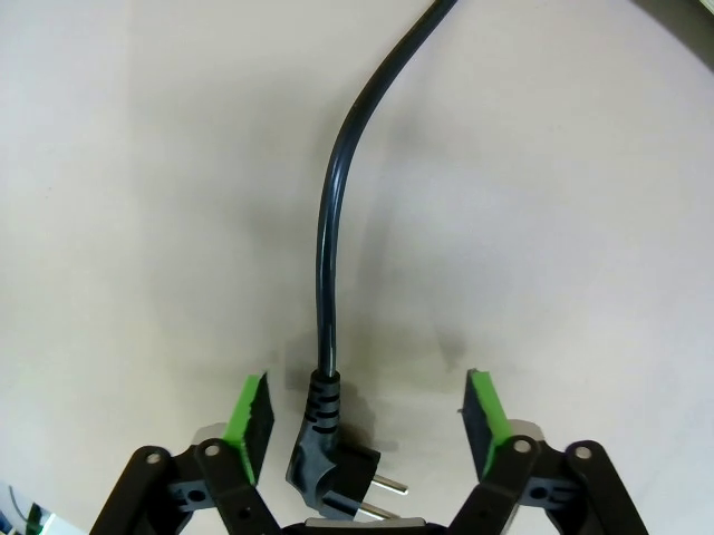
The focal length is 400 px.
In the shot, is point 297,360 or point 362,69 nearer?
point 362,69

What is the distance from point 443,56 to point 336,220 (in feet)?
0.24

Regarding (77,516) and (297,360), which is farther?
(77,516)

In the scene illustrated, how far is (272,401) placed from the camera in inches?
6.44

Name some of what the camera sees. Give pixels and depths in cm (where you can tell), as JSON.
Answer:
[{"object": "flat-lying cable", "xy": [326, 256]}, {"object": "plug", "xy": [326, 461], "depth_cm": 14.7}, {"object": "table", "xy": [580, 167], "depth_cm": 14.0}, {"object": "pale tabletop", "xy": [580, 201], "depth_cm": 14.3}]

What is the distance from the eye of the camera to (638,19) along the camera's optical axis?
12.1cm

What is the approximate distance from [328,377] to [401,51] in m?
0.12

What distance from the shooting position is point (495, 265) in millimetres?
150

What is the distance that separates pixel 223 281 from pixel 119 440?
4.35 inches

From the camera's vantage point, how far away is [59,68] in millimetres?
125

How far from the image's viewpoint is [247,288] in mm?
151

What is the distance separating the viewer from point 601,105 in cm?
13.3

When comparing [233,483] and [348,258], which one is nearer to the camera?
[233,483]

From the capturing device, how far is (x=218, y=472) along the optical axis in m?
0.09

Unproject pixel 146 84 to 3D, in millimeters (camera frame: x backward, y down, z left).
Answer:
(-129, -74, 82)

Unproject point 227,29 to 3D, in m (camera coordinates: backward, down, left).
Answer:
(-0.125, -0.091, 0.048)

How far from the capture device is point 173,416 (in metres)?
0.17

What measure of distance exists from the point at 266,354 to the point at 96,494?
160 millimetres
